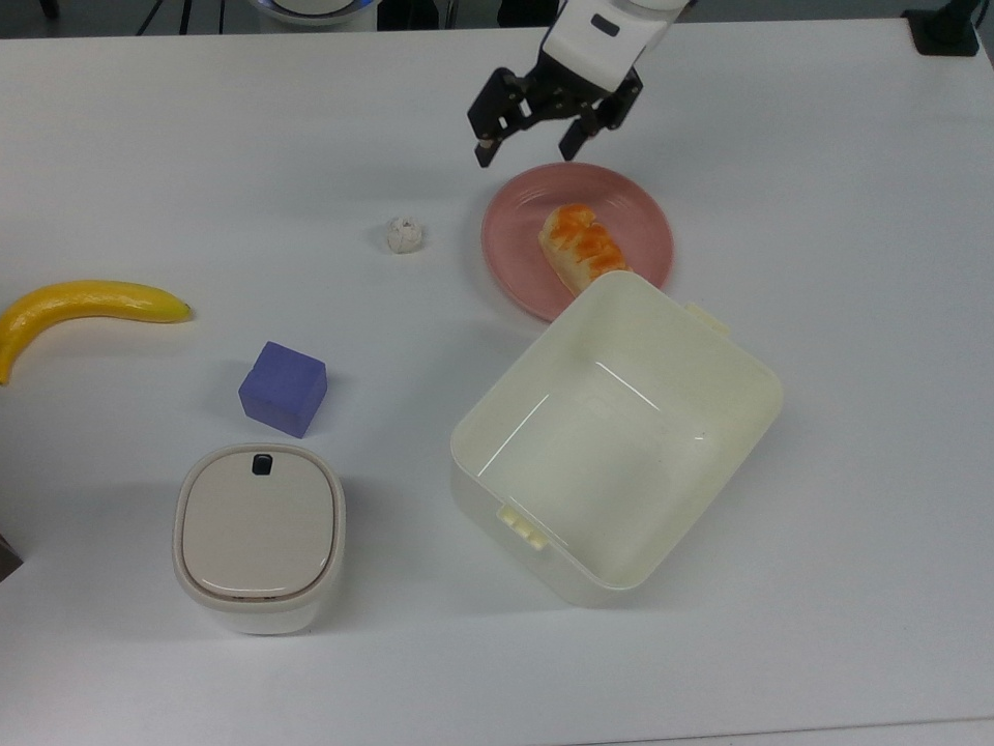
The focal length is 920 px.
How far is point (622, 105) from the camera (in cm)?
83.0
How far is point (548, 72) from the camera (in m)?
0.760
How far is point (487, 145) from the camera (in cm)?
83.3
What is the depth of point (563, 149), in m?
0.891
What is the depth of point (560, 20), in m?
0.671
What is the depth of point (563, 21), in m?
0.671
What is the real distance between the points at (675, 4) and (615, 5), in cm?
4.6
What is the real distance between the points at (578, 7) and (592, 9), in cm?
1.1
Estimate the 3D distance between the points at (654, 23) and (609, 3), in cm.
3.7
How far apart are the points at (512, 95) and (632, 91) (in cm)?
12.5
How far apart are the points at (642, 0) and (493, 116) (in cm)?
15.9
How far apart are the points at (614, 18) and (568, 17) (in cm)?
3.4
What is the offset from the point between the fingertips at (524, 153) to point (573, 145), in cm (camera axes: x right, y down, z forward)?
4.6, -0.8, 0.0
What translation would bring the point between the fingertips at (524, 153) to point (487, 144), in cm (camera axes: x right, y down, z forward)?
-4.0, 0.2, -4.4
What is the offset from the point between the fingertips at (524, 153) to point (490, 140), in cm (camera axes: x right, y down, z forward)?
-3.8, 0.0, -4.9
